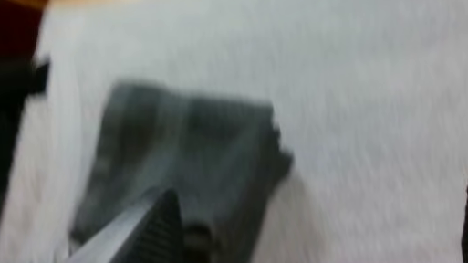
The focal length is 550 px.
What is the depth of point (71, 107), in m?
0.630
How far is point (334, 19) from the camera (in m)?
0.683
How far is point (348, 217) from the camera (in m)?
0.475
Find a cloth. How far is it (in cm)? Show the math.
Location: (211, 149)
Edge pixels: (96, 160), (265, 206)
Span in pixels = √((265 - 96)² + (206 - 160)²) = 175 px
True span ≈ 14.8 cm
Distance = focal length × true span / span in pixels = 550 × 14.8 / 175 = 46.5 cm
